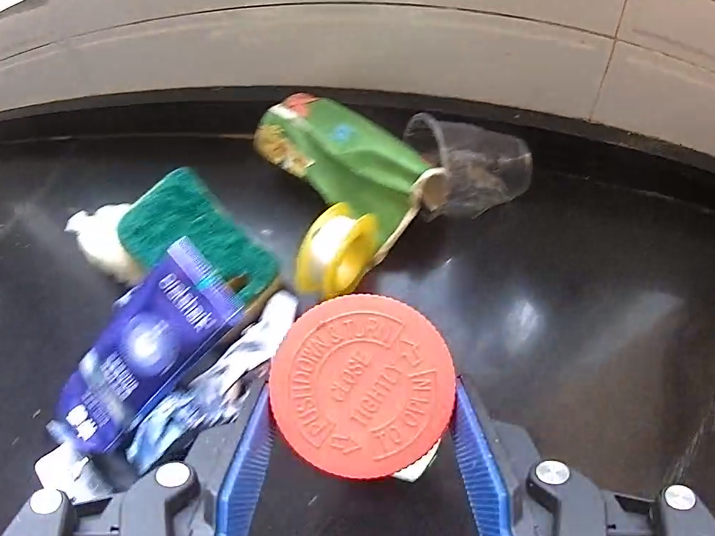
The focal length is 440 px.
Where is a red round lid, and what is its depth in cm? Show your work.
Pixel: (361, 388)
Opposite edges: (316, 469), (411, 306)
Apparent span = √((411 − 316)² + (469 − 306)²) = 189 px
True span ≈ 4.9 cm
Distance from the camera = focal length × true span / apparent span = 440 × 4.9 / 189 = 11.4 cm
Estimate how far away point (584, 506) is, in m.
0.064
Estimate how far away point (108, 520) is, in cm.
6.4
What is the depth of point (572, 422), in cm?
21.9
